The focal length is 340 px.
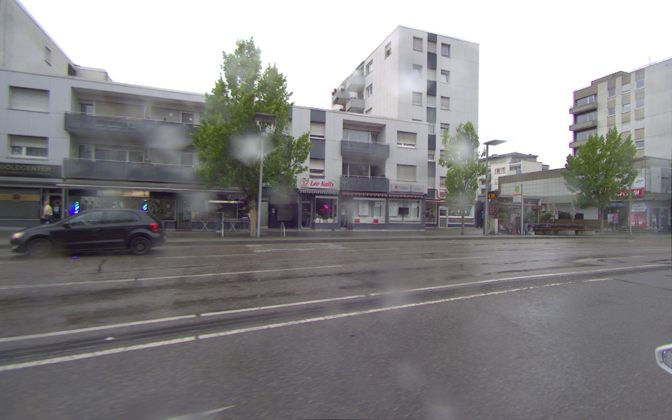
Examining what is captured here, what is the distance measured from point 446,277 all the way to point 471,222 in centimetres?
3313

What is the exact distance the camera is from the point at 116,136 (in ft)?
75.6

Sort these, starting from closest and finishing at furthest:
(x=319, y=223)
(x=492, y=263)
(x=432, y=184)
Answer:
1. (x=492, y=263)
2. (x=319, y=223)
3. (x=432, y=184)

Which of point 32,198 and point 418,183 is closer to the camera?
point 32,198

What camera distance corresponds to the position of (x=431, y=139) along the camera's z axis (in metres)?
36.3

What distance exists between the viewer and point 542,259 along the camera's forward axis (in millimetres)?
10626

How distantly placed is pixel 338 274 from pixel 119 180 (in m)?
16.1

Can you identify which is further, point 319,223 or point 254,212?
point 319,223

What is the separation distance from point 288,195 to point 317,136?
207 inches

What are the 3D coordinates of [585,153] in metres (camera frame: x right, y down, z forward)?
(21.56, -4.95, 30.13)

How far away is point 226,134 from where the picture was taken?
17491 mm

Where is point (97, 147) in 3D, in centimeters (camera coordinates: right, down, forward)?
(-1622, -421, 2314)

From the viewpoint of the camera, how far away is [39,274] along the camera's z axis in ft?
22.4

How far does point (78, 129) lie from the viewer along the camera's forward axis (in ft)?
73.2

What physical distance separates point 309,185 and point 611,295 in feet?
71.5

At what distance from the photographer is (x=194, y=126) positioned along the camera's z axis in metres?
23.4

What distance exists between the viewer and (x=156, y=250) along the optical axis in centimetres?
1018

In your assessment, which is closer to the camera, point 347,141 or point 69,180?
point 69,180

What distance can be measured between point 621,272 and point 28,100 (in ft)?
96.4

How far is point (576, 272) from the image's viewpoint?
27.2 ft

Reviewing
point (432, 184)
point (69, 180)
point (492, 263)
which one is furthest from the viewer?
point (432, 184)

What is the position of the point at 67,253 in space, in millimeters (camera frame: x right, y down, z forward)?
(-7155, 1037, 9083)

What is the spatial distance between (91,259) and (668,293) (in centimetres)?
1228
